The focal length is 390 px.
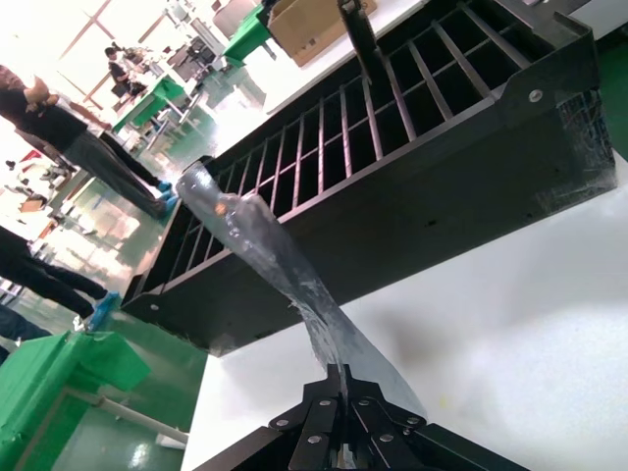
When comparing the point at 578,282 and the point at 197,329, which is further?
the point at 197,329

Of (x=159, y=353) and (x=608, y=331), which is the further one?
(x=159, y=353)

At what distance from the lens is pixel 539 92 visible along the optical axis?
0.299 meters

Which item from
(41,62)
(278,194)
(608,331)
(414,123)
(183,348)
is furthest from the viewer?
(41,62)

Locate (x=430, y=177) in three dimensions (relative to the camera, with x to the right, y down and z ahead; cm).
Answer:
(11.0, -5.3, 35.9)

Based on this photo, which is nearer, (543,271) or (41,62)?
(543,271)

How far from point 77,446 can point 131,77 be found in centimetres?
613.4

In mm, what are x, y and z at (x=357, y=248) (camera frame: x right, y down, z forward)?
(50, 17, 426)

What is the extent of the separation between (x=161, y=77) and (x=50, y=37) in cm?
180.4

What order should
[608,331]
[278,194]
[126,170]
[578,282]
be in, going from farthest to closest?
[126,170] → [278,194] → [578,282] → [608,331]

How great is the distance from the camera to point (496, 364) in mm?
336

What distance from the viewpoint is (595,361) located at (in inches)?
11.59

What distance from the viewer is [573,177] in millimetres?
357

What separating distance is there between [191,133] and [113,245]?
1.999m

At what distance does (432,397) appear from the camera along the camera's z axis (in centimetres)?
35.1

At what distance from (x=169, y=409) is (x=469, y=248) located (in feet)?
5.788

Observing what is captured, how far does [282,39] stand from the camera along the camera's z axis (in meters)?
1.231

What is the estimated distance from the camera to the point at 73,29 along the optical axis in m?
6.214

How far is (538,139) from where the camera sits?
0.331 metres

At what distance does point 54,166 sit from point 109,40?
8.267 feet

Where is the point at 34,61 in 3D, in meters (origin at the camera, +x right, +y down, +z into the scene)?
(-4.457, -2.769, 6.118)

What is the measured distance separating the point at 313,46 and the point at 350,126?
0.854m

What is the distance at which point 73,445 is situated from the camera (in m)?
2.060
